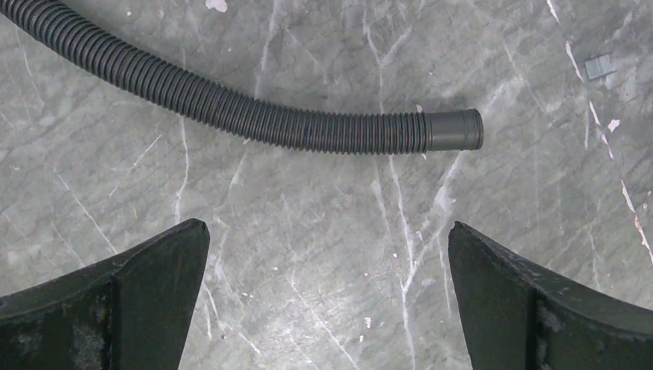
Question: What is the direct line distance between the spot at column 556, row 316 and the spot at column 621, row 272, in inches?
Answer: 10.7 inches

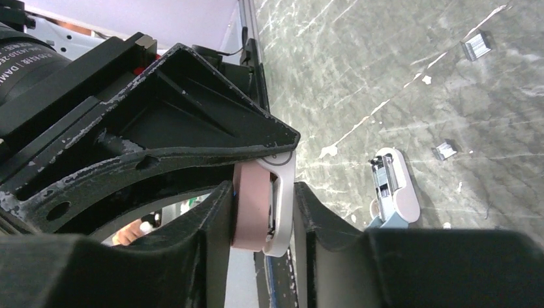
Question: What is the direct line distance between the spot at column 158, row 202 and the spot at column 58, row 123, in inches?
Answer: 2.5 inches

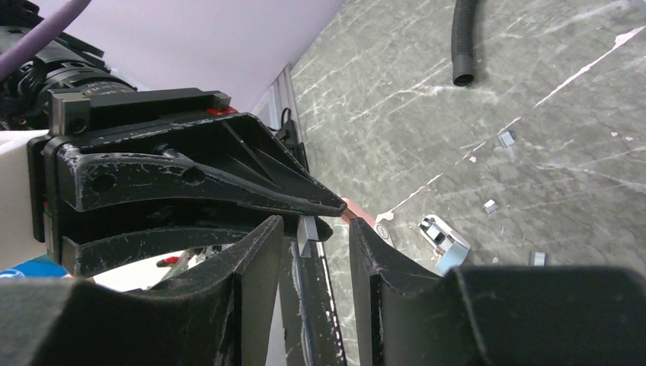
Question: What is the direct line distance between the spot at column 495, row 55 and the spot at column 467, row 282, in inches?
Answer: 16.7 inches

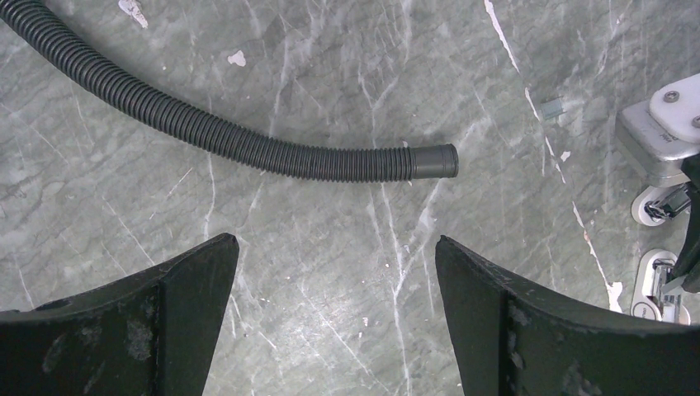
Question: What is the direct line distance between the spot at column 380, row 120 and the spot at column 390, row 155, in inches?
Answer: 1.3 inches

